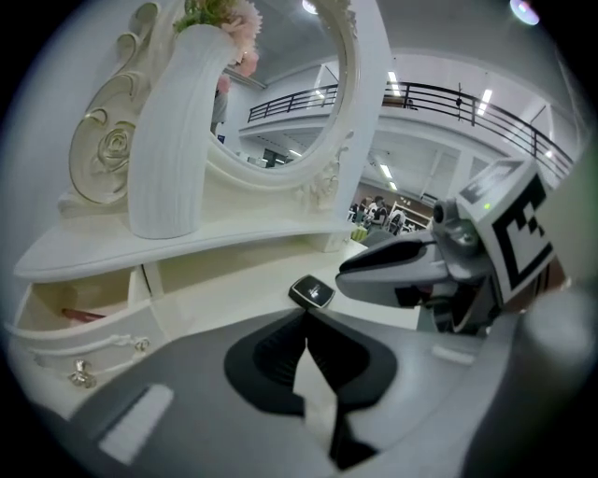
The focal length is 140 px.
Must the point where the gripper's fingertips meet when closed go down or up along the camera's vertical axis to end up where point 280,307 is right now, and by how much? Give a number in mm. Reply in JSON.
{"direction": "down", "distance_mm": 51}

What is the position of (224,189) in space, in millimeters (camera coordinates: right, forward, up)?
(-142, 233, 90)

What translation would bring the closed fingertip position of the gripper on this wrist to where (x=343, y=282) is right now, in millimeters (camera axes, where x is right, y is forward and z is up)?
(32, 22, 10)

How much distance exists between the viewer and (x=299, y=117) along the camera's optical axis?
3.017 metres

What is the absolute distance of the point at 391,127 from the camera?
6.046ft

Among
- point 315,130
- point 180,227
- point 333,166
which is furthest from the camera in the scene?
point 315,130

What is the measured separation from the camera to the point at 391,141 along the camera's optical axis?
224.5 cm

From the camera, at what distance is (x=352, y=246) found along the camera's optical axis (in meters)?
0.546

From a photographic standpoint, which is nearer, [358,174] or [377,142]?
[358,174]

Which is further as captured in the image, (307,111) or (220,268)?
(307,111)

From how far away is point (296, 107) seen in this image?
9.874ft

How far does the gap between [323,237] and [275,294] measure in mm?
236

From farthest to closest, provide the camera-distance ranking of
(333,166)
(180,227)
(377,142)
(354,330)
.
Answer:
(377,142) > (333,166) > (180,227) > (354,330)

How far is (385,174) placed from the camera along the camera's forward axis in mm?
3757

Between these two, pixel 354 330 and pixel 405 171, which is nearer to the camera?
pixel 354 330

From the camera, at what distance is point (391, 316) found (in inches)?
9.28

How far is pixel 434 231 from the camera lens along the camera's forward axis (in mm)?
111

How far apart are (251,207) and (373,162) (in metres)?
4.616

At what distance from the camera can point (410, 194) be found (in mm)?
3896

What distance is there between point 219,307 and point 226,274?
0.225 ft

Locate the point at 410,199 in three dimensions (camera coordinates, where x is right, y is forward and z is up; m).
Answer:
(3.584, 3.908, 1.304)

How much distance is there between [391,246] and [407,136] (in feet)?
9.720

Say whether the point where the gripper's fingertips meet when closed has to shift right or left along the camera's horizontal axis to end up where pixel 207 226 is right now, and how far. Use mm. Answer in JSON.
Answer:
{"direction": "left", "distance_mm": 135}

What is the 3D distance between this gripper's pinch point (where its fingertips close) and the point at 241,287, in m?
0.149

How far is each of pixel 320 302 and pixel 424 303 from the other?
0.150m

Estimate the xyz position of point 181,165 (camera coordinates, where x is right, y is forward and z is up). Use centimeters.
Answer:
(-11.6, 10.3, 7.1)

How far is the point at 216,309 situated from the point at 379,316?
0.914 feet
